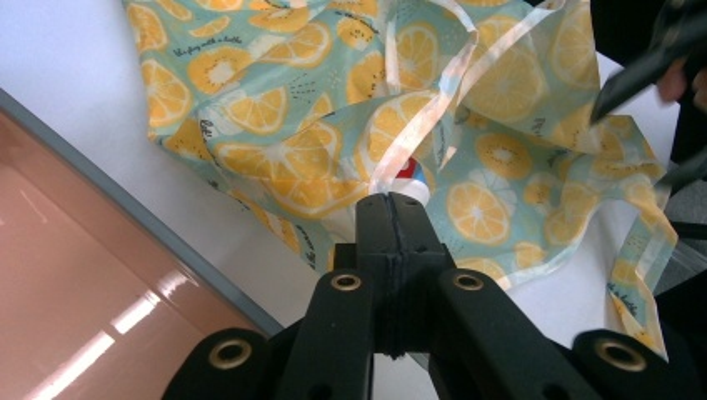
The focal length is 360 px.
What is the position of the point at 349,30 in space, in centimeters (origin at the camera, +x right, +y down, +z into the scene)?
(-0.1, -9.6, 20.6)

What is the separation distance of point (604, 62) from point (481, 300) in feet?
1.452

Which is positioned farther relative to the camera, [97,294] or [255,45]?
[255,45]

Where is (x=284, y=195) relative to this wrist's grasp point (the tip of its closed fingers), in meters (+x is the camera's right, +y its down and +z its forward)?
(-0.039, -0.008, 0.039)

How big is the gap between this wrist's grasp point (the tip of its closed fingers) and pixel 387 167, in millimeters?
30

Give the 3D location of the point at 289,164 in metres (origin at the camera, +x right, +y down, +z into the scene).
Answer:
(-0.026, -0.015, 0.152)

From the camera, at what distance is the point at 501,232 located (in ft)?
0.805

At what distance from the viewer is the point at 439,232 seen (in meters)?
0.233

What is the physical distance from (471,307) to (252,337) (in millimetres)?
38

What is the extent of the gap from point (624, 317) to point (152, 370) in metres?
0.277

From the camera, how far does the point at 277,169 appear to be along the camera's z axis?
0.500 feet

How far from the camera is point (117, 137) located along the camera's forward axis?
0.213 m

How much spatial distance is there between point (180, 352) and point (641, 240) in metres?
0.308

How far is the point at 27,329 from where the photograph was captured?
0.519 ft

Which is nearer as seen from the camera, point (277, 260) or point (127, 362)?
point (127, 362)

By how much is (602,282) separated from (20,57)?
40.8cm

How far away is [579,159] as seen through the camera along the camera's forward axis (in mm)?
275

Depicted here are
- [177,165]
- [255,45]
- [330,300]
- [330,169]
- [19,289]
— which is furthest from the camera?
[255,45]

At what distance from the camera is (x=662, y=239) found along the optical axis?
257 mm

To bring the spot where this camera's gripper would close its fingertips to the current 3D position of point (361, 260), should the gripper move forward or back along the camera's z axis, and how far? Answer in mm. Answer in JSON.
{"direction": "back", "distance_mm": 32}

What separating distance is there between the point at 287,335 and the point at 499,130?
26.8 cm

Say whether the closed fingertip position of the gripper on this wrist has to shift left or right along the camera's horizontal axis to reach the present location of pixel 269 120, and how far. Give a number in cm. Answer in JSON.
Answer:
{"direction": "left", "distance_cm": 5.3}

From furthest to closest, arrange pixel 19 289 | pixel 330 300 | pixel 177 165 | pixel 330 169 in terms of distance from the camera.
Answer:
pixel 177 165
pixel 19 289
pixel 330 169
pixel 330 300

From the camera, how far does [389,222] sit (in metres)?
0.095

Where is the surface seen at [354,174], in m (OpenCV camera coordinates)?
(0.001, -0.009, 0.132)

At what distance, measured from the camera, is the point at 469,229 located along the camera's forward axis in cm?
24.1

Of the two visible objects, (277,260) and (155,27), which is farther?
(155,27)
